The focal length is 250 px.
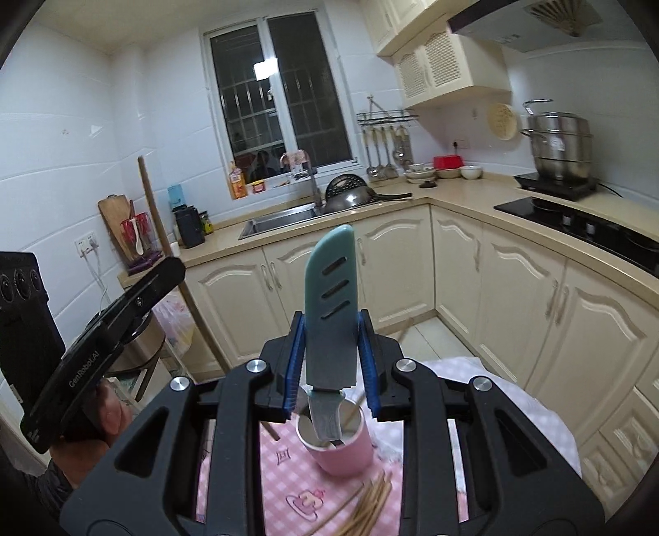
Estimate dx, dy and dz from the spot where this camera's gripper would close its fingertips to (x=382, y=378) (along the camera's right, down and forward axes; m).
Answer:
(0.014, 0.002, -0.058)

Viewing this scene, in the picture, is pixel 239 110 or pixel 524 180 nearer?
pixel 524 180

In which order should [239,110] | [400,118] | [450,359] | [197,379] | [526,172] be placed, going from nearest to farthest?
1. [450,359]
2. [526,172]
3. [197,379]
4. [239,110]
5. [400,118]

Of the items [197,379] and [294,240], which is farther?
[197,379]

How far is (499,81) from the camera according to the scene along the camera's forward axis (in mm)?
864

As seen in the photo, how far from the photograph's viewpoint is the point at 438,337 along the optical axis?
53.24 inches

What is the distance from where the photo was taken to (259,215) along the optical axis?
1.64 metres

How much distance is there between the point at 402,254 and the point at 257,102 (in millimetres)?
1379

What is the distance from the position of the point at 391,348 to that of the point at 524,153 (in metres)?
1.50

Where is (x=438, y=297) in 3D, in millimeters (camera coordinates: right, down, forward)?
(635, 263, 1412)

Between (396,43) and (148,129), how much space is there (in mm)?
1710

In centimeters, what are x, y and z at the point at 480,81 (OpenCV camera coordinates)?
(71.2, -82.5, 85.8)

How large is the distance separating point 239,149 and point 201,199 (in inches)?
17.01

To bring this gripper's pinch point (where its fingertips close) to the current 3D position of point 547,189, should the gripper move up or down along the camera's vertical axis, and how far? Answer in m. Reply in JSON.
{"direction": "up", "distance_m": 0.254}

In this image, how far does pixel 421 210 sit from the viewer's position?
1.23 m

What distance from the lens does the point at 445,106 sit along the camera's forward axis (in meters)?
1.49

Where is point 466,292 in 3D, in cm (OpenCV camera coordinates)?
(64.7, 18.9, 109.4)

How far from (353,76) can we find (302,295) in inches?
58.02

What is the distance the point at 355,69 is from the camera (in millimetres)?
1429

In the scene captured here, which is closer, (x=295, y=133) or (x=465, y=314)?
(x=465, y=314)

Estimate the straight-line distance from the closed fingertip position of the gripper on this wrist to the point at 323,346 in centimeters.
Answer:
2.8

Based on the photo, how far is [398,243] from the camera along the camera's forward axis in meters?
1.27

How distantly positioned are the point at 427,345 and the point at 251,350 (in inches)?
39.71

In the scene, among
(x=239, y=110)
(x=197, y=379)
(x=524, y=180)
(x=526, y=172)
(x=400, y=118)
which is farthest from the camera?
(x=400, y=118)

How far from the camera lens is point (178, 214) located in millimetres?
1247

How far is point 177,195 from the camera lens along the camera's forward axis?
4.567 feet

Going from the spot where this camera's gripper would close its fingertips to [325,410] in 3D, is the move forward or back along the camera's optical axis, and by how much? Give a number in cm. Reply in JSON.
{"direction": "back", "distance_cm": 2.1}
